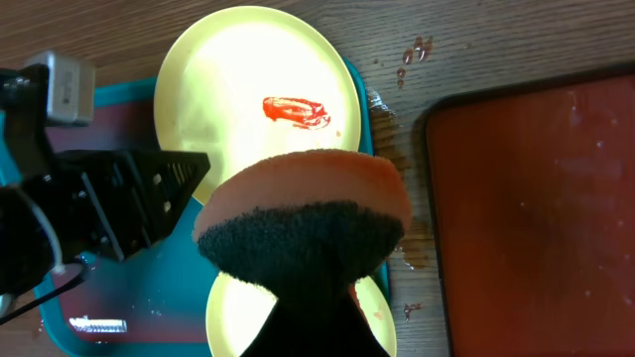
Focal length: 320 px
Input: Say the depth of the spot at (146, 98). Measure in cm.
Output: About 32 cm.
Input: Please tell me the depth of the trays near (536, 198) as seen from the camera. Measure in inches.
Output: It's roughly 11 in from the lens.
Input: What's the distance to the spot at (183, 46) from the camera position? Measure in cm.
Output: Approximately 27 cm.
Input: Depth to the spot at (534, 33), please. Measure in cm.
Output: About 25 cm.
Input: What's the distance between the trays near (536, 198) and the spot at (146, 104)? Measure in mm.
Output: Best guess: 374 mm.
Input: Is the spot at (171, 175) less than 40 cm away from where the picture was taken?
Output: Yep
